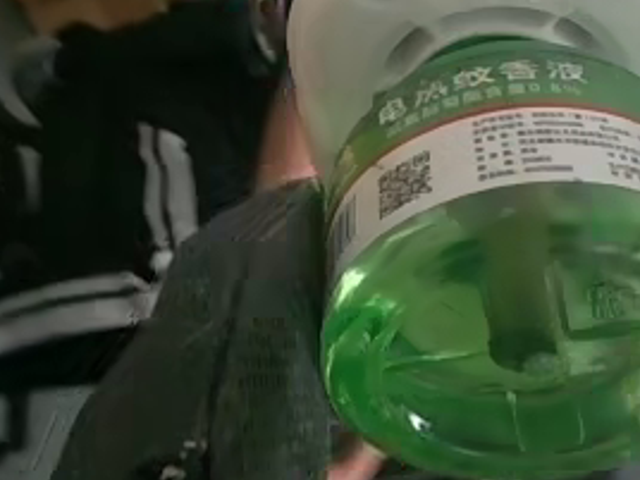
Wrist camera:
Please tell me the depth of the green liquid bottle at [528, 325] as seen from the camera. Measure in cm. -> 8.8 cm
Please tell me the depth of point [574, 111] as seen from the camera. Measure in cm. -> 8.5 cm
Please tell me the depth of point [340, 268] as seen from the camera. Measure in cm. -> 8.6 cm
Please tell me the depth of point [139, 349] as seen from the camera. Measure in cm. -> 7.9 cm
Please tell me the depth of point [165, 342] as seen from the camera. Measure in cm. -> 7.8 cm
